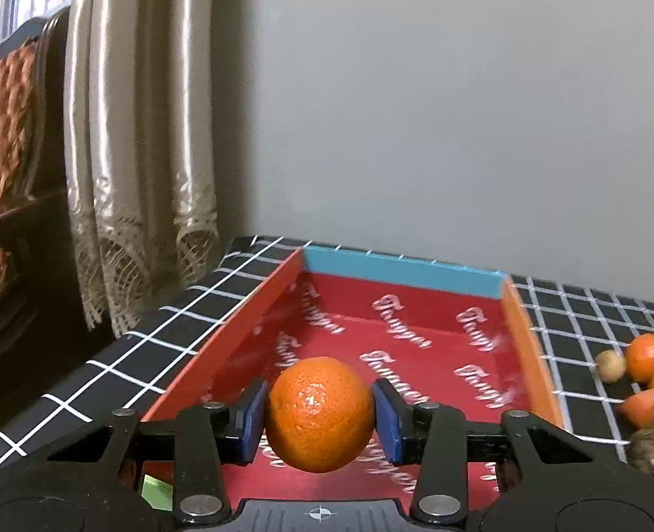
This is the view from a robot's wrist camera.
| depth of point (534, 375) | 18.9 cm |
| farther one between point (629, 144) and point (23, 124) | point (23, 124) |
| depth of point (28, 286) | 51.8 cm |
